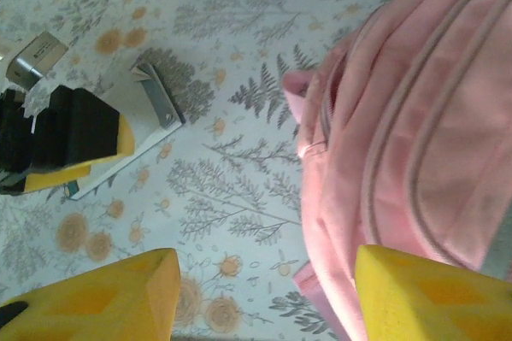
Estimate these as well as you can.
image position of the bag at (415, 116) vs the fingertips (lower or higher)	Higher.
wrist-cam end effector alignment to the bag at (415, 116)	Right: 9 cm / up: 0 cm.
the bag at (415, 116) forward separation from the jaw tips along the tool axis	10 cm.
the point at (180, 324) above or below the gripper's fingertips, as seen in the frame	Below.
